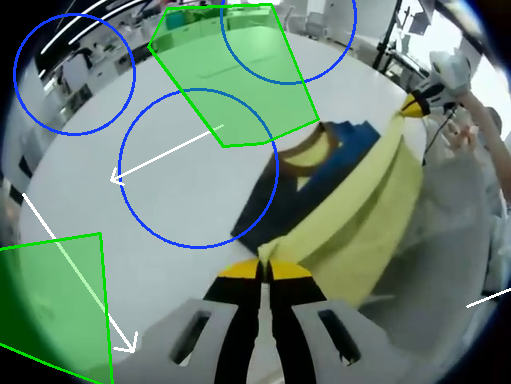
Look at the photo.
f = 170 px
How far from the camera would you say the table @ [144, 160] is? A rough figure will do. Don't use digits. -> twenty-five centimetres
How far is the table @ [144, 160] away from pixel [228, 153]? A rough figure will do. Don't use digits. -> sixteen centimetres
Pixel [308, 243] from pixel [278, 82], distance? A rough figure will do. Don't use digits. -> thirty-nine centimetres
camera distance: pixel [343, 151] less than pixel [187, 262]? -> no
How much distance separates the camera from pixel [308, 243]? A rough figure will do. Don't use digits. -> thirteen centimetres
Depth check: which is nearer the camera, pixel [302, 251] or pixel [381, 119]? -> pixel [302, 251]
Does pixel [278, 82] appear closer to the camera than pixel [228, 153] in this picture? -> no
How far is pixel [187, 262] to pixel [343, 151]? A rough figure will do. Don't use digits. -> twenty-nine centimetres
